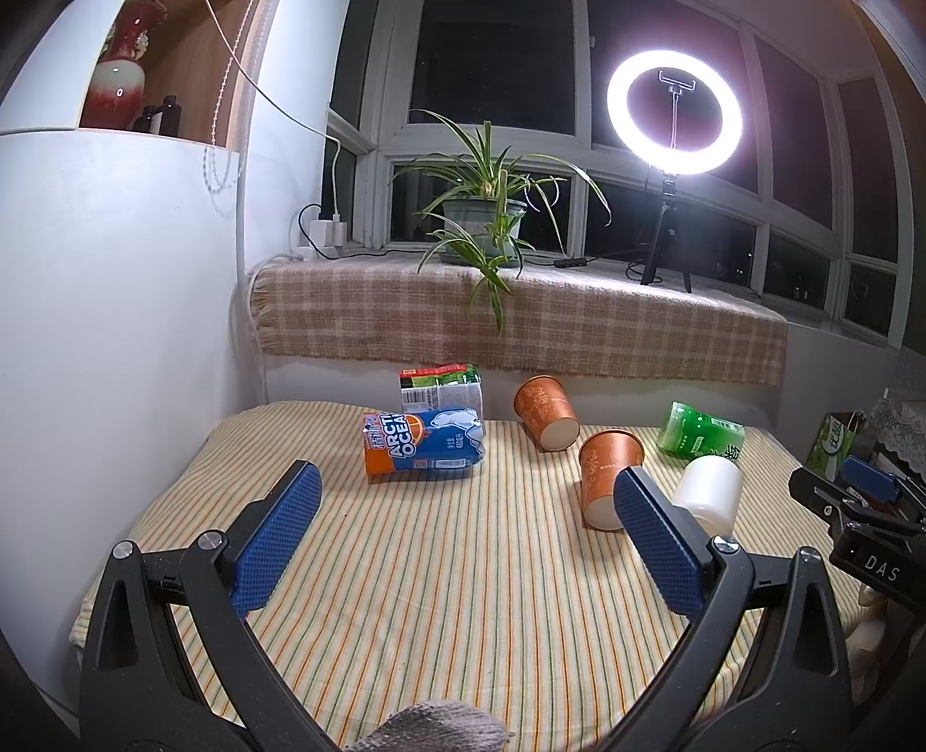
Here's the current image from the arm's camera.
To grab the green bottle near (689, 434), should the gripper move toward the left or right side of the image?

right

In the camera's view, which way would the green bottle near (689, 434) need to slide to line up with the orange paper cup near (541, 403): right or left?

left

